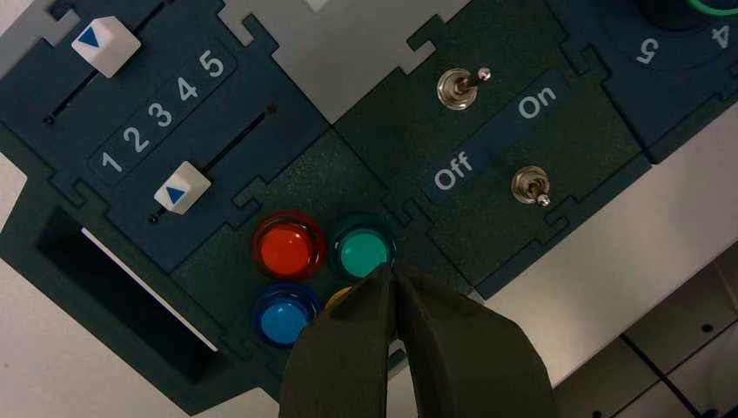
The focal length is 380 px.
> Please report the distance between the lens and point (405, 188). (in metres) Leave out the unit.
0.168
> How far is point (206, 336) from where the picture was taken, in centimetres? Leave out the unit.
17.8
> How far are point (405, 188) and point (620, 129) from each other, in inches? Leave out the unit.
3.9
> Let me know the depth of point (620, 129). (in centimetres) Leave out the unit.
16.7
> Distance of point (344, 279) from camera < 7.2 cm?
no
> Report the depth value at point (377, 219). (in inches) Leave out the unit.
6.6
